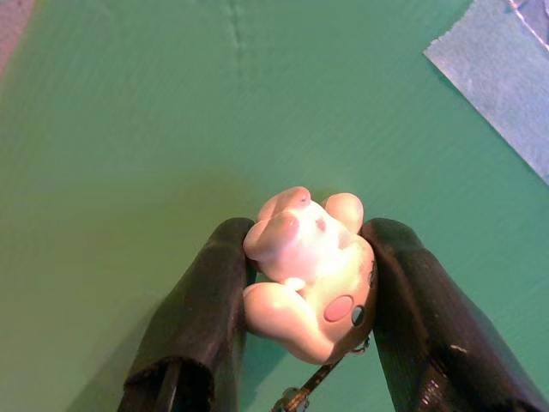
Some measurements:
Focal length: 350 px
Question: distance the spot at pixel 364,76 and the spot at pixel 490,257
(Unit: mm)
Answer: Somewhere around 69 mm.

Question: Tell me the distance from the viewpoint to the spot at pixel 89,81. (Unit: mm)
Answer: Depth: 95 mm.

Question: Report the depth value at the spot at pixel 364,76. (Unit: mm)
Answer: The camera is 90 mm from the spot at pixel 364,76.

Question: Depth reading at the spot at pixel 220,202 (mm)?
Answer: 106 mm, roughly.

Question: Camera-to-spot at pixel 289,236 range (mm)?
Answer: About 74 mm from the camera.

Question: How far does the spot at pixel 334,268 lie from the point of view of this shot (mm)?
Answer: I'd estimate 78 mm.

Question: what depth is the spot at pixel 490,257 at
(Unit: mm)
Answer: Looks like 110 mm.

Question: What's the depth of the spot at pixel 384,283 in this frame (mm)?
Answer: Depth: 79 mm.

